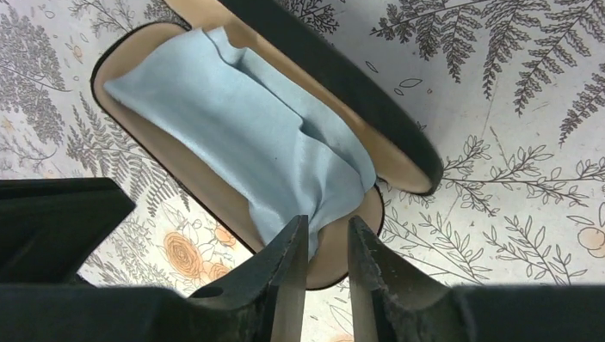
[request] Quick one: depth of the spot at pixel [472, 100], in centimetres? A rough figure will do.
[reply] 14 cm
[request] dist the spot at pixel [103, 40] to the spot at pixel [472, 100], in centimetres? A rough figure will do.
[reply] 23 cm
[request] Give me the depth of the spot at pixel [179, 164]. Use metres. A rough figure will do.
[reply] 0.18 m
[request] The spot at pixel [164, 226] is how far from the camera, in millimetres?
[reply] 283 mm
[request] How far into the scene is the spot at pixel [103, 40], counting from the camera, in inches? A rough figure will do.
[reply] 10 in
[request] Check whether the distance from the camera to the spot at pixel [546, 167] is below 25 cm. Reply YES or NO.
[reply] YES
